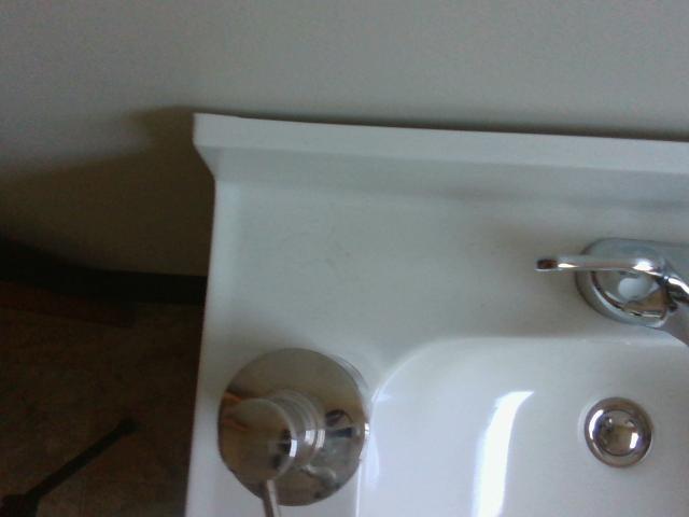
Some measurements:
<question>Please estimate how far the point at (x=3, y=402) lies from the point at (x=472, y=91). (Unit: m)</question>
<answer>It comes to 1.144 meters.</answer>
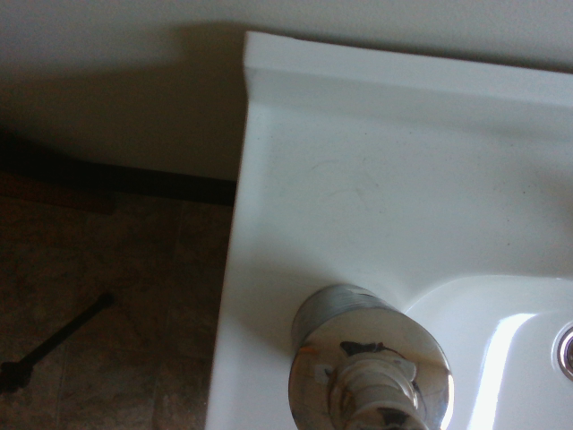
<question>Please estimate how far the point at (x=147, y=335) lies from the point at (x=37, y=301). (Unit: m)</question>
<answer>It comes to 0.237 meters.</answer>
